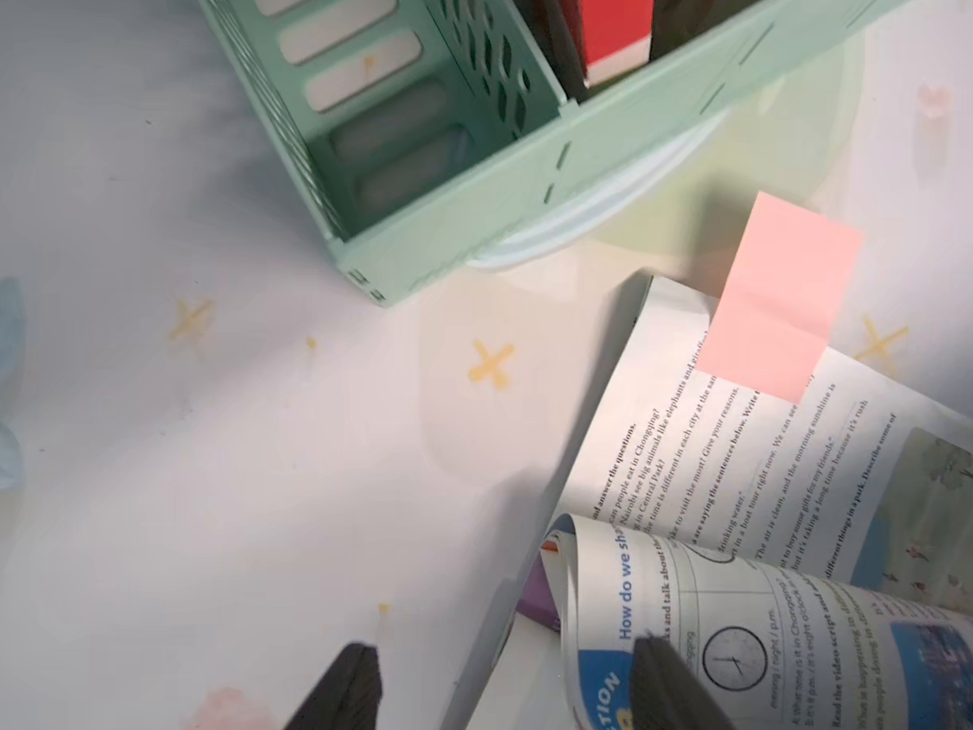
Q: Side offset from my fingertips to the pink sticky note in inches? Use signs: + is right.
A: 5.3
Q: Are the gripper fingertips closer than 4 inches to the book at <736, 502>? Return a boolean.
A: false
Q: How far forward of the tool tip is the pink sticky note, along the tool axis in inches?
A: 7.0
